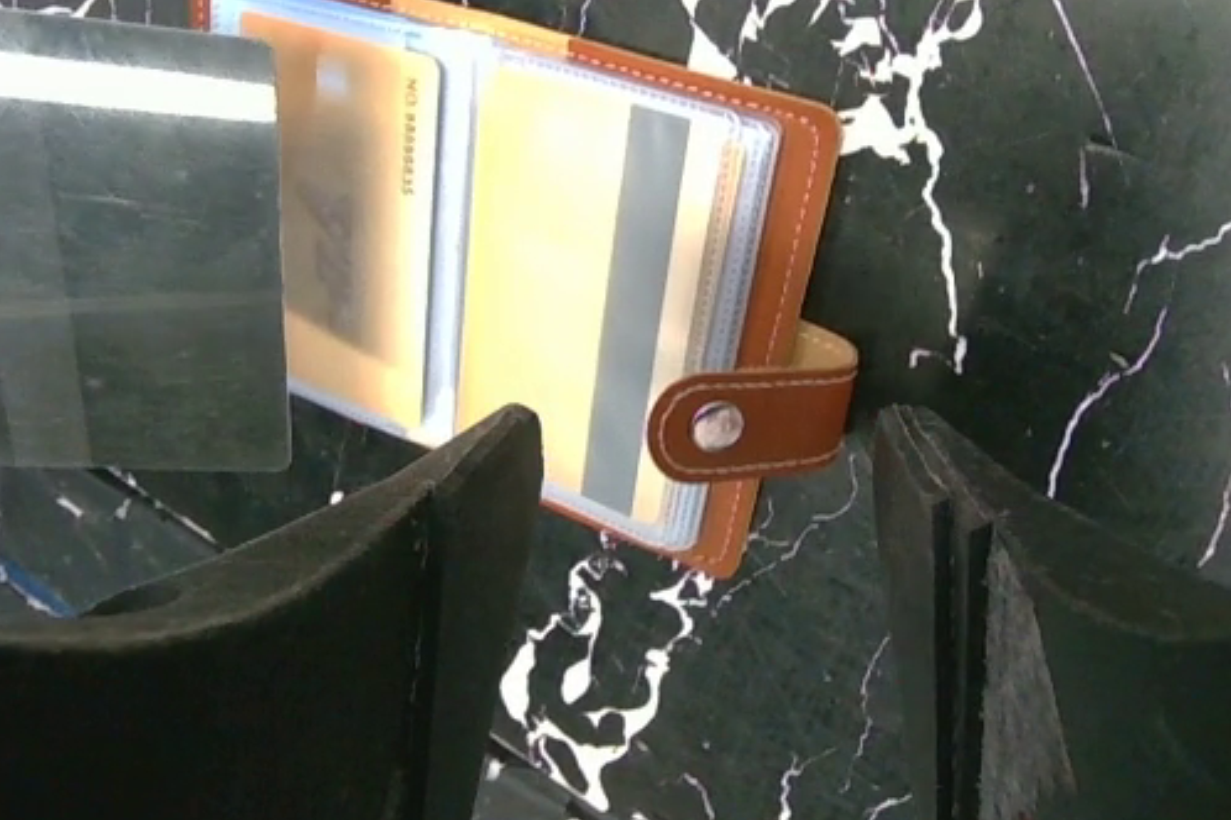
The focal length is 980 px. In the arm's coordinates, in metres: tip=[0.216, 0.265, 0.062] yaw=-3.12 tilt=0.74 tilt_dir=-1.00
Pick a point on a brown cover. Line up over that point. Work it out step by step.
Brown cover: at (792, 384)
Going straight down, the gripper lands at: (769, 375)
Gap right in the picture ≈ 0.003 m
Gap up in the picture ≈ -0.002 m
Picture right, in the arm's axes = (cos(yaw), sin(yaw)) = (cos(-3.12), sin(-3.12)) = (-1.000, -0.022)
Picture up, in the arm's axes = (-sin(yaw), cos(yaw)) = (0.022, -1.000)
Move = gap right * picture right + gap up * picture up = 0.003 * (-1.000, -0.022) + (-0.002) * (0.022, -1.000) = (-0.003, 0.002) m
Goal = tip + move = (0.216, 0.265) + (-0.003, 0.002) = (0.213, 0.267) m
Distance to move = sqrt((-0.003)^2 + 0.002^2) = 0.004 m
Lined up already (within 0.02 m)? 0.004 < 0.02, so yes
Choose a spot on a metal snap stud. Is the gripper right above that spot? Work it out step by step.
Metal snap stud: at (715, 426)
Going straight down, the gripper lands at: (769, 375)
Gap right in the picture ≈ -0.006 m
Gap up in the picture ≈ -0.008 m
Picture right, in the arm's axes = (cos(yaw), sin(yaw)) = (cos(-3.12), sin(-3.12)) = (-1.000, -0.022)
Picture up, in the arm's axes = (-sin(yaw), cos(yaw)) = (0.022, -1.000)
Move = gap right * picture right + gap up * picture up = -0.006 * (-1.000, -0.022) + (-0.008) * (0.022, -1.000) = (0.006, 0.008) m
Goal = tip + move = (0.216, 0.265) + (0.006, 0.008) = (0.222, 0.273) m
Distance to move = sqrt(0.006^2 + 0.008^2) = 0.010 m
Lined up (within 0.02 m)? 0.010 < 0.02, so yes
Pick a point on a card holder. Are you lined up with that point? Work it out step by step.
Card holder: at (594, 216)
Going straight down, the gripper lands at: (769, 375)
Gap right in the picture ≈ -0.041 m
Gap up in the picture ≈ 0.024 m
Picture right, in the arm's axes = (cos(yaw), sin(yaw)) = (cos(-3.12), sin(-3.12)) = (-1.000, -0.022)
Picture up, in the arm's axes = (-sin(yaw), cos(yaw)) = (0.022, -1.000)
Move = gap right * picture right + gap up * picture up = -0.041 * (-1.000, -0.022) + 0.024 * (0.022, -1.000) = (0.042, -0.023) m
Goal = tip + move = (0.216, 0.265) + (0.042, -0.023) = (0.258, 0.242) m
Distance to move = sqrt(0.042^2 + (-0.023)^2) = 0.048 m
Lined up (within 0.02 m)? 0.048 >= 0.02, so no
